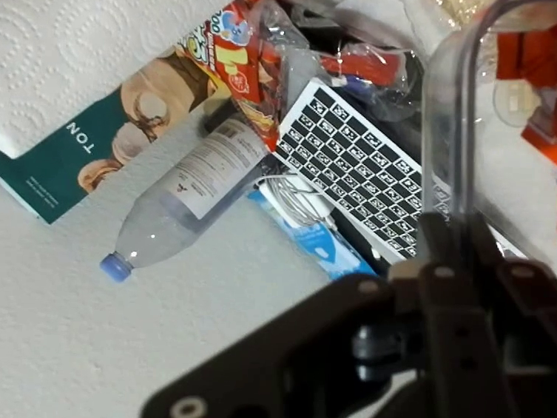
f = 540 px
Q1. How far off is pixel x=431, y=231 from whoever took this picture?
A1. Its depth is about 14.9 centimetres.

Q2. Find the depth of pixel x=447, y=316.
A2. I'd estimate 9.9 centimetres.

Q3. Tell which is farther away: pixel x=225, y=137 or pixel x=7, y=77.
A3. Pixel x=225, y=137 is the farther one.

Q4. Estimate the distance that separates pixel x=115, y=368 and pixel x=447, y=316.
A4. Roughly 74.1 centimetres in a straight line.

